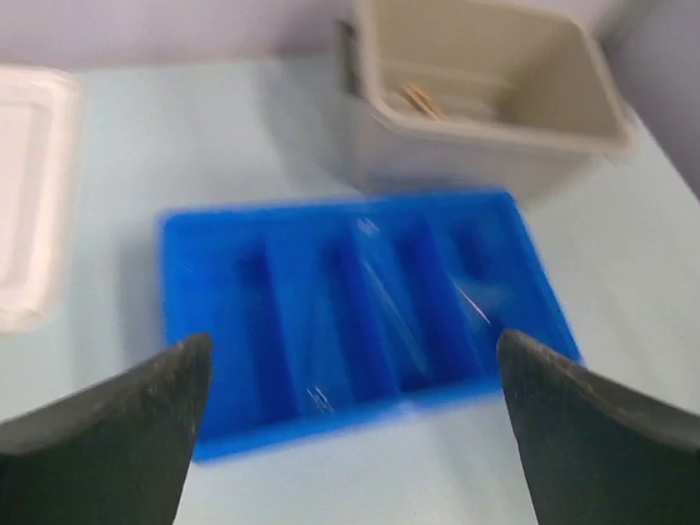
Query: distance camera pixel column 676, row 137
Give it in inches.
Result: Approx. 30.5 in
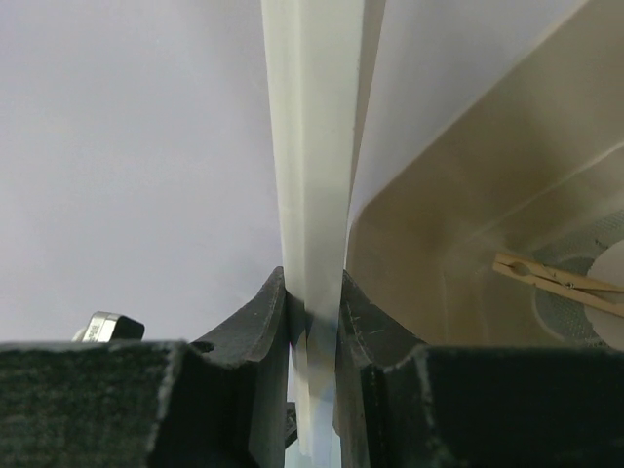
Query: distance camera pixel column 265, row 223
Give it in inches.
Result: Approx. 17.7 in
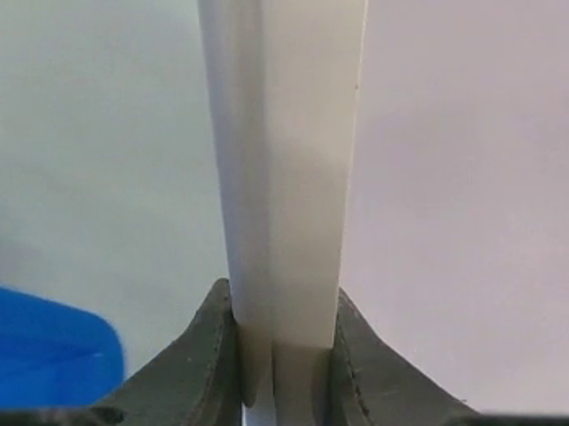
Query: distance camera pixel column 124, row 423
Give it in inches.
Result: Approx. 2.8 in
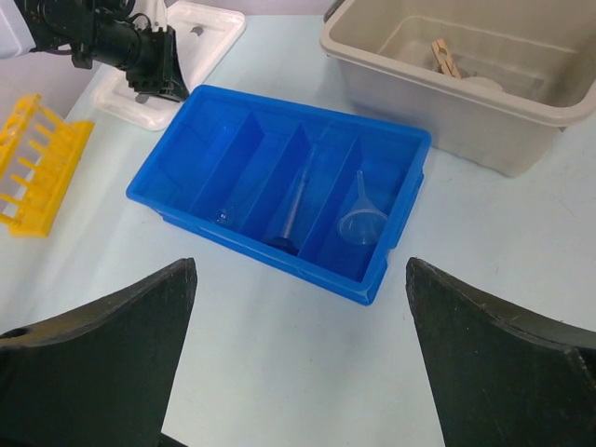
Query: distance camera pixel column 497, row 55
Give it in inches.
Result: Approx. 19.3 in
